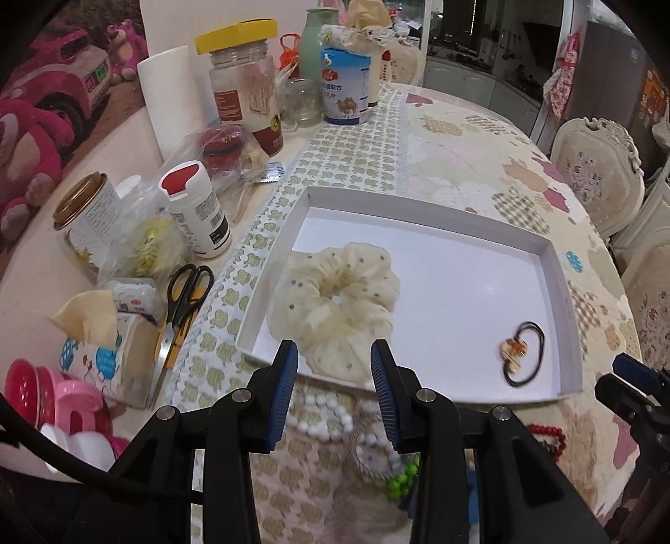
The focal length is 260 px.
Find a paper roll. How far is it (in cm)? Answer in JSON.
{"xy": [175, 95], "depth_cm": 23.6}
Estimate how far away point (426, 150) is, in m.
0.420
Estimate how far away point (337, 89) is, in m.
0.410
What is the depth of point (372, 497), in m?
0.150
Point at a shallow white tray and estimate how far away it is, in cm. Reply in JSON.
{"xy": [475, 276], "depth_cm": 25.9}
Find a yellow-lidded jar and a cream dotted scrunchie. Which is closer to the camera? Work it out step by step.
Yellow-lidded jar: at (243, 72), depth ≈ 27.0 cm
Cream dotted scrunchie: at (333, 301), depth ≈ 21.5 cm
Depths: 21.5 < 27.0
Closer: cream dotted scrunchie
